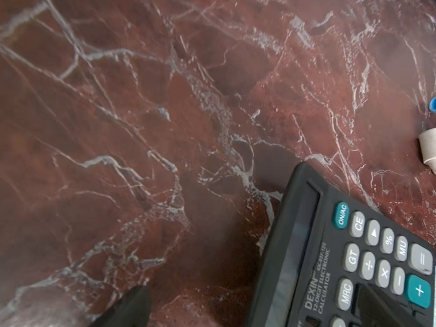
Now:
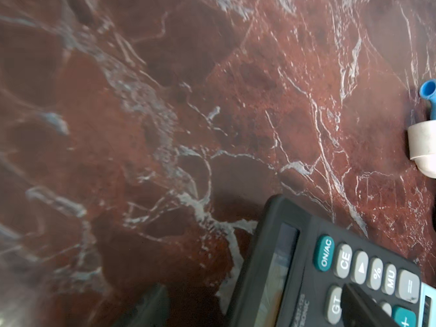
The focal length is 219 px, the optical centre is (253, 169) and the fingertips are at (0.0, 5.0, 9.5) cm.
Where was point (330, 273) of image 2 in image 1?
[346, 232]
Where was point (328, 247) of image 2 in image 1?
[344, 211]
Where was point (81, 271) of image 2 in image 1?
[172, 207]
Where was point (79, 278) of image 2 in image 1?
[171, 211]
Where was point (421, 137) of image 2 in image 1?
[430, 141]
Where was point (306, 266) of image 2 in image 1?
[326, 222]
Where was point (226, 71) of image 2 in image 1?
[264, 86]
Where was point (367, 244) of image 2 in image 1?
[379, 217]
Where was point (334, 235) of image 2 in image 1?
[349, 204]
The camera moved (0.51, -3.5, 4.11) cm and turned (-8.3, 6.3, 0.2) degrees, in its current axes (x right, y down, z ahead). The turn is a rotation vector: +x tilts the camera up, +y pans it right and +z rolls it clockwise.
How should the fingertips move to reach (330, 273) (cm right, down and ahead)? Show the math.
Same point in image 1: (346, 232)
Lens distortion: small
Without the rotation = (346, 232) rotated by (8.3, -6.3, -0.2) degrees = (317, 197)
Disparity in y = 197 - 273 = -76 px
Pixels from centre = 197 - 169 = 28 px
Depth = (focal length * move down - pixels from centre * move ahead) / disparity = (219 * (-3.5) - 28 * 4.11) / (-76) = (-766.5 - 115.08) / (-76) = -881.58 / (-76) = 11.6 cm
Right of the camera: about 4.1 cm
Down from the camera: about 5.2 cm
Offset = (right, down, depth) - fingertips = (4.1, 5.2, 11.6) - (0.0, 5.0, 9.5) = (4.1, 0.2, 2.1) cm
Is that point where the fingertips would close? no
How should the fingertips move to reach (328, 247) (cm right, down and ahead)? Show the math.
Same point in image 1: (344, 211)
Lens distortion: small
Without the rotation = (344, 211) rotated by (8.3, -6.3, -0.2) degrees = (316, 178)
Disparity in y = 178 - 247 = -69 px
Pixels from centre = 178 - 169 = 9 px
Depth = (focal length * move down - pixels from centre * move ahead) / disparity = (219 * (-3.5) - 9 * 4.11) / (-69) = (-766.5 - 36.99) / (-69) = -803.49 / (-69) = 11.6 cm
Right of the camera: about 4.0 cm
Down from the camera: about 3.9 cm
Offset = (right, down, depth) - fingertips = (4.0, 3.9, 11.6) - (0.0, 5.0, 9.5) = (4.0, -1.1, 2.1) cm
Is that point where the fingertips would close? no
